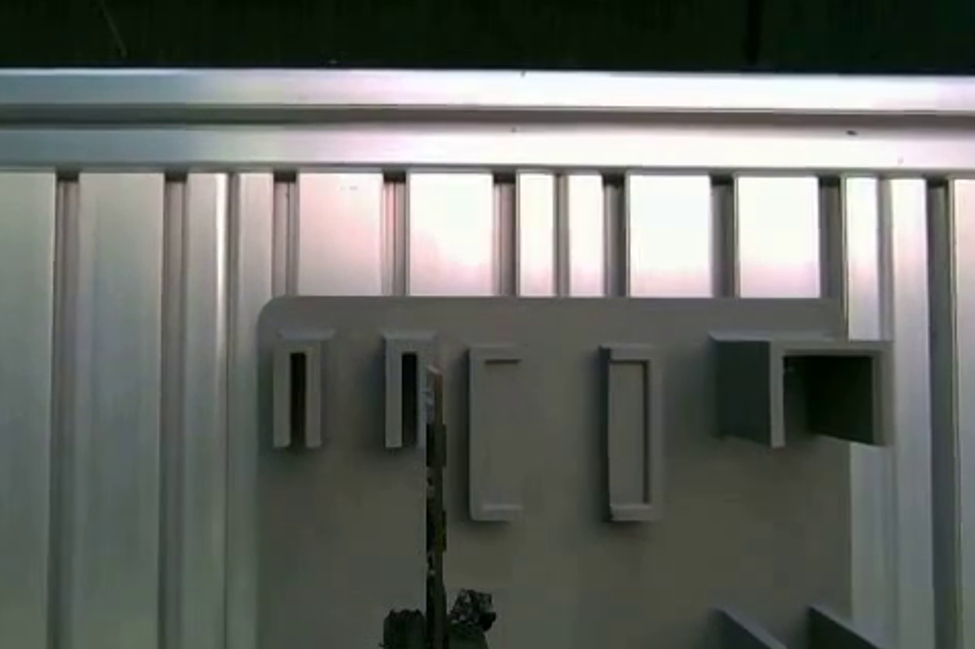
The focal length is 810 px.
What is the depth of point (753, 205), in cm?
29.2
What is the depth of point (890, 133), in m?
0.293
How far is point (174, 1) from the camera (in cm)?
109.3
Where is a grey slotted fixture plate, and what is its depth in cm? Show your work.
Location: (610, 519)
Endpoints: (261, 524), (849, 527)
Size in the image = √((849 - 261)² + (527 - 524)²) = 588 px
Actual size ≈ 20.5 cm
Distance from the camera = focal length × actual size / size in the image = 810 × 20.5 / 588 = 28.2 cm
